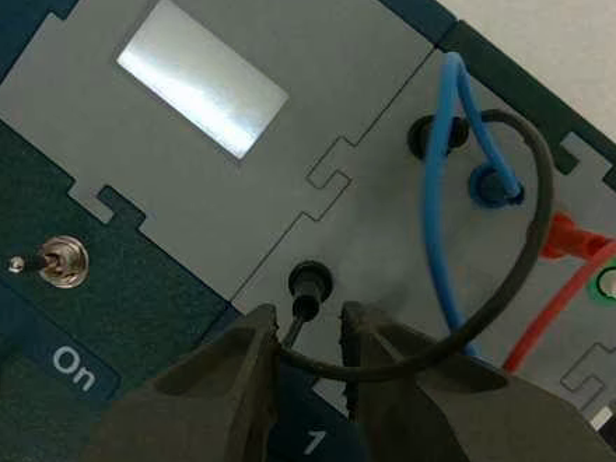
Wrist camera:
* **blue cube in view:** no
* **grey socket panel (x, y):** (380, 235)
